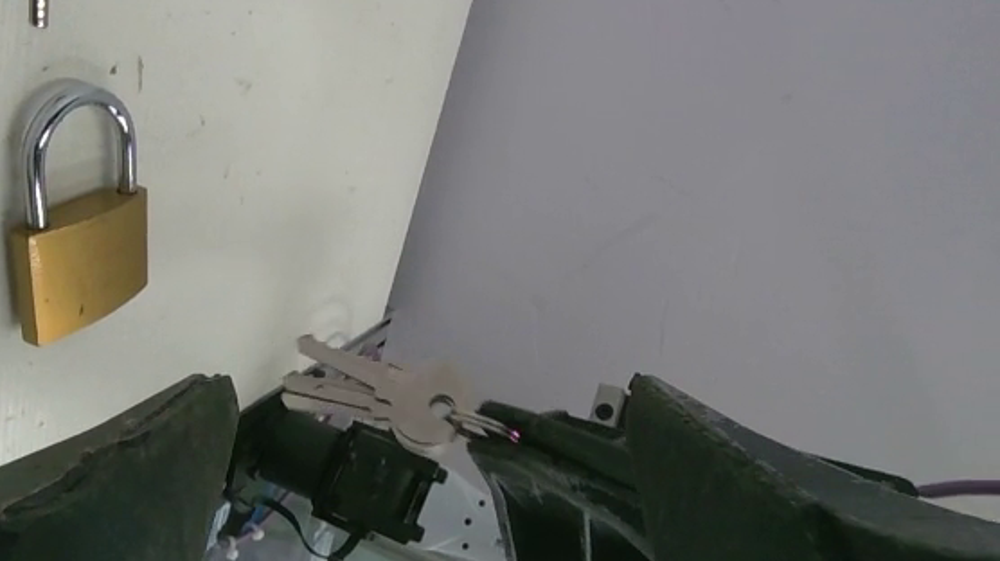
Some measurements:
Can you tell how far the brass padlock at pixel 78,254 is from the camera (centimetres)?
28.4 centimetres
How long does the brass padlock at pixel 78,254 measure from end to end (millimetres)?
102 millimetres
